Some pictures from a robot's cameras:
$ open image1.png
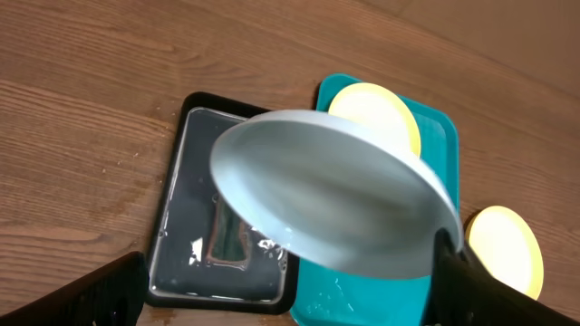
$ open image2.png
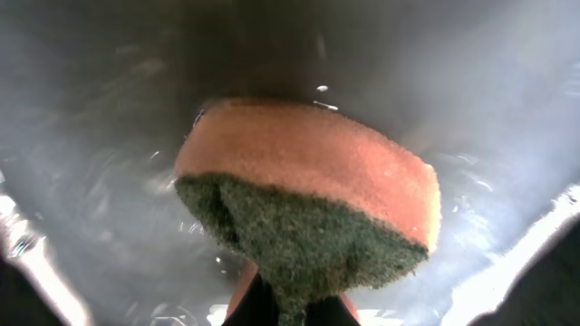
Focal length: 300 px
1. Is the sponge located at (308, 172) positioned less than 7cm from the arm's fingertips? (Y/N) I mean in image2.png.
Y
